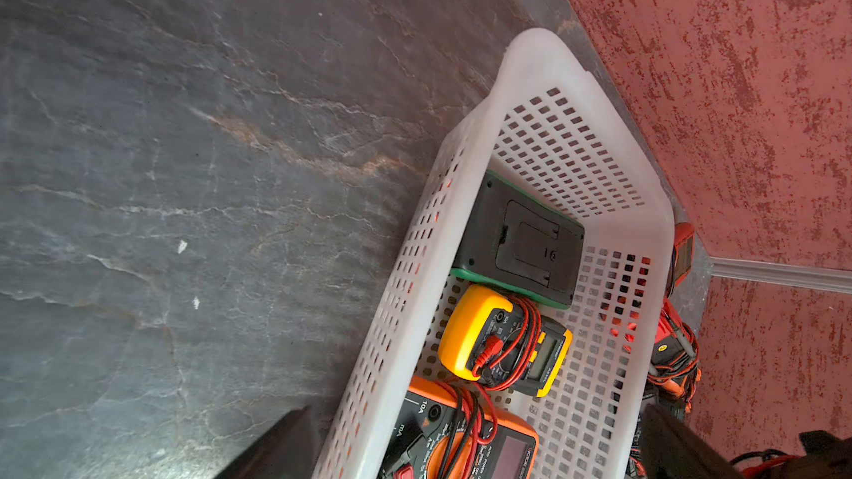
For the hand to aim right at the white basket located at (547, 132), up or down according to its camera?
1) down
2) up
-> 2
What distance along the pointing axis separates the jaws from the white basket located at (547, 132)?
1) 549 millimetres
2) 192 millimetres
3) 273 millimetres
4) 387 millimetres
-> 2
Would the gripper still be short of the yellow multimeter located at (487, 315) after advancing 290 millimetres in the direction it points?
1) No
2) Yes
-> 1
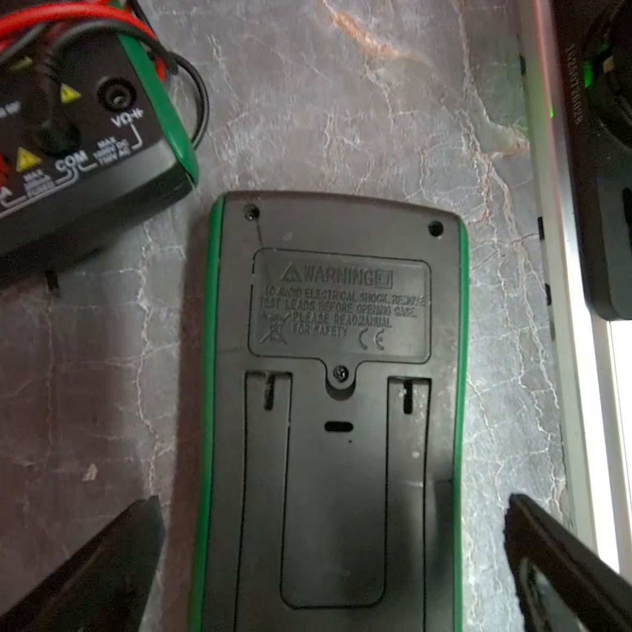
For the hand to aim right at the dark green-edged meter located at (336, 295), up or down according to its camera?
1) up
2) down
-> 1
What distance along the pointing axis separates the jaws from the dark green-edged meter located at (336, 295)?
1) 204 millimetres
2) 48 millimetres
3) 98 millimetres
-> 2
